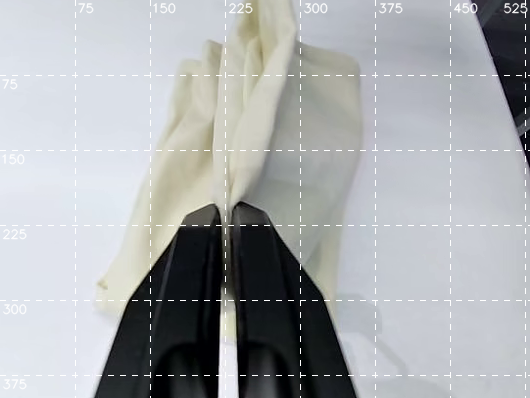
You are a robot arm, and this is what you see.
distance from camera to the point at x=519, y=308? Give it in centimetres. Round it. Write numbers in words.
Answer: twenty centimetres
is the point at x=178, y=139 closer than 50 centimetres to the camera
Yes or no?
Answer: yes
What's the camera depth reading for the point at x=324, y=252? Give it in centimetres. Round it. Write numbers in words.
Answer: twenty-one centimetres
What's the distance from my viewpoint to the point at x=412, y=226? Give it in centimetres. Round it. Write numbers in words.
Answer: twenty-two centimetres
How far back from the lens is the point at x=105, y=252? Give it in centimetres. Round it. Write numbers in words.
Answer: twenty-one centimetres
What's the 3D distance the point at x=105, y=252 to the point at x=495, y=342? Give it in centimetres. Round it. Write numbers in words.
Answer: twenty-six centimetres
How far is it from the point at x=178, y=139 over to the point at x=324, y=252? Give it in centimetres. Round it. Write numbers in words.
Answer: fourteen centimetres
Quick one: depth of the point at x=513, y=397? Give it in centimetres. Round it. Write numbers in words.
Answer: seventeen centimetres
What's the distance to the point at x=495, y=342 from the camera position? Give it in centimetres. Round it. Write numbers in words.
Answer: nineteen centimetres
